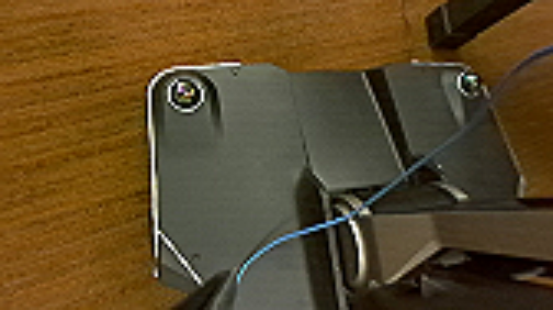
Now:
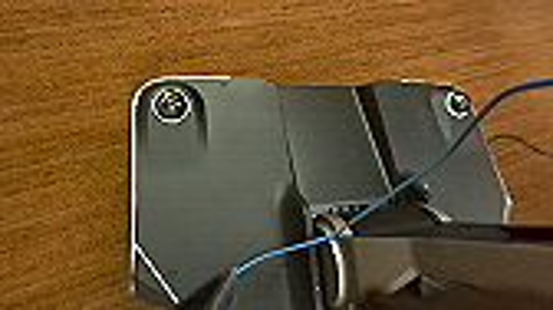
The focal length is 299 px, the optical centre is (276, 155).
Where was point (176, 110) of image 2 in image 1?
[189, 99]
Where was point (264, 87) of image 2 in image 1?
[275, 73]
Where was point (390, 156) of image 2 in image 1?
[403, 140]
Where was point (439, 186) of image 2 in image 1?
[452, 165]
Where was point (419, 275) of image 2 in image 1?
[441, 248]
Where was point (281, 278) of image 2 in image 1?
[299, 261]
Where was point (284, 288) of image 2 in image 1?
[304, 268]
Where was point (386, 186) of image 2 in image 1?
[400, 168]
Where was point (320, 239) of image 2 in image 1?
[339, 219]
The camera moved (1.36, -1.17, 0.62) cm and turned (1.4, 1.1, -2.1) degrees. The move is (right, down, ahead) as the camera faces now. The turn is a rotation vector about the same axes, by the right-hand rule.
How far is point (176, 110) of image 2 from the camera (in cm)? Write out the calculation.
Match in image 1: (189, 99)
Lens distortion: small
Without the rotation = (189, 99) rotated by (-1.4, -1.1, 2.1) degrees = (185, 103)
Shift in x = 185 - 176 = 9 px, too small to triangulate
Depth ≈ 44.0 cm
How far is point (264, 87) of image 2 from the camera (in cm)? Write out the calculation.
Match in image 1: (275, 73)
Lens distortion: small
Without the rotation = (275, 73) rotated by (-1.4, -1.1, 2.1) degrees = (272, 81)
Shift in x = 272 - 264 = 8 px, too small to triangulate
Depth ≈ 50.5 cm
